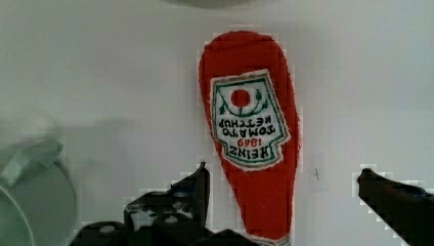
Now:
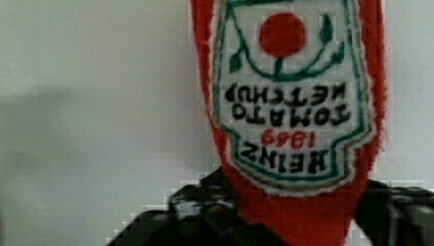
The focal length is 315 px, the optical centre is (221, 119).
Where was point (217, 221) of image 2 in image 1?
on the gripper
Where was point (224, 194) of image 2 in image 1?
on the gripper
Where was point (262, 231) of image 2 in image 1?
on the gripper
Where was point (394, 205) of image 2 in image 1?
on the gripper
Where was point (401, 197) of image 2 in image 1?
on the gripper
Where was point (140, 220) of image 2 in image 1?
on the gripper
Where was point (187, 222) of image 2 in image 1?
on the gripper
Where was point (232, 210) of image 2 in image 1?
on the gripper
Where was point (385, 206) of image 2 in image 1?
on the gripper
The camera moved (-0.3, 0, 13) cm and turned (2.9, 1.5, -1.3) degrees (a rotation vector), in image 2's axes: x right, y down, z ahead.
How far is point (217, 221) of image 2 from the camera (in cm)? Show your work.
Match in image 1: it moves with the camera, so can't triangulate
Depth by eye ≈ 10.0 cm
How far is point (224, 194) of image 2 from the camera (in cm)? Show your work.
Match in image 1: it moves with the camera, so can't triangulate
Depth by eye ≈ 12.4 cm
